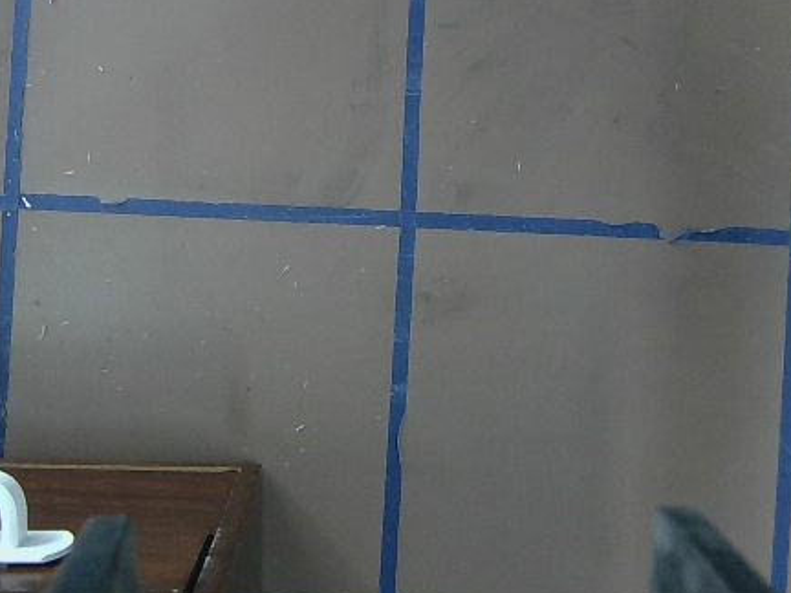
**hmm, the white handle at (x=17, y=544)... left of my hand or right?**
Hmm, left.

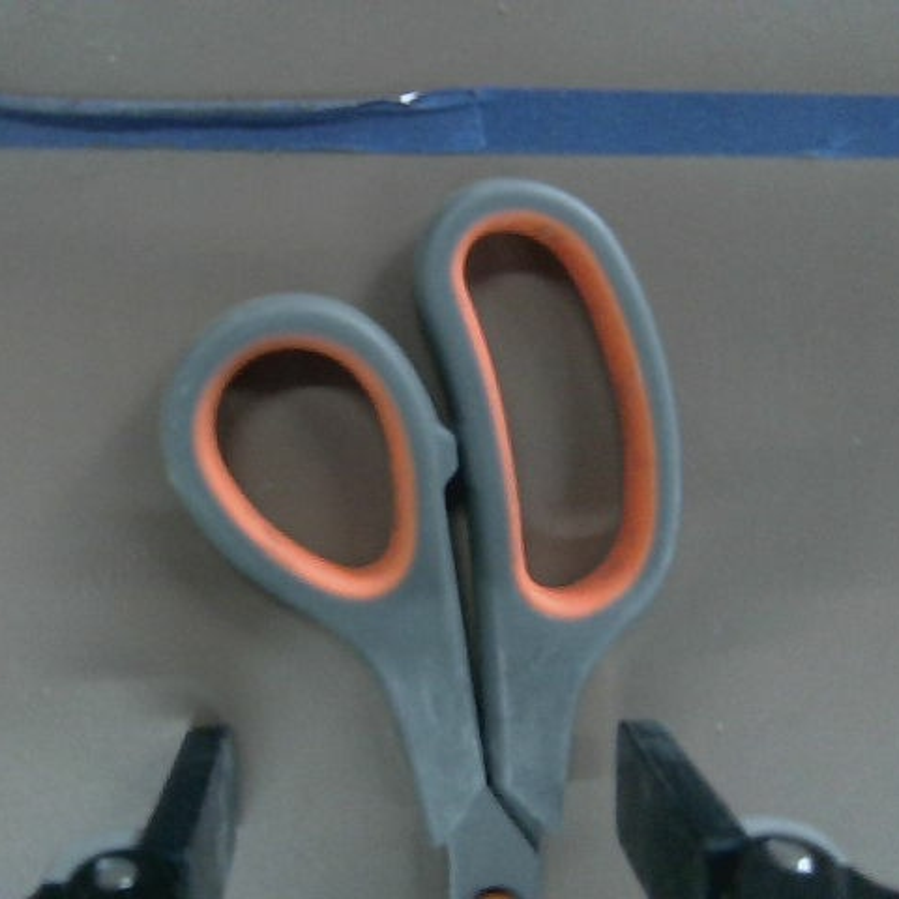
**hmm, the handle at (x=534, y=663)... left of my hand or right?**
Hmm, right.

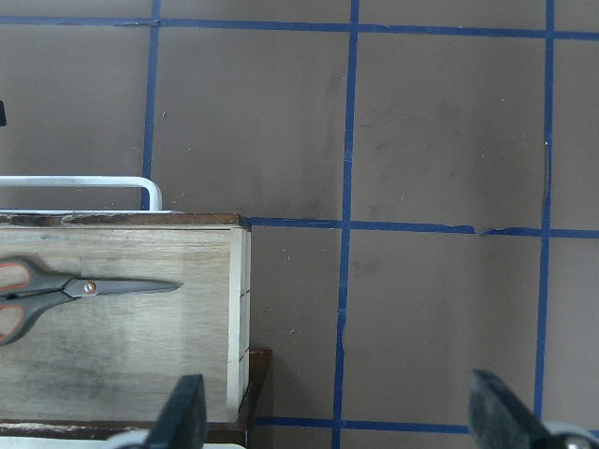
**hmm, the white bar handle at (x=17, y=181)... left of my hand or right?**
Hmm, left.

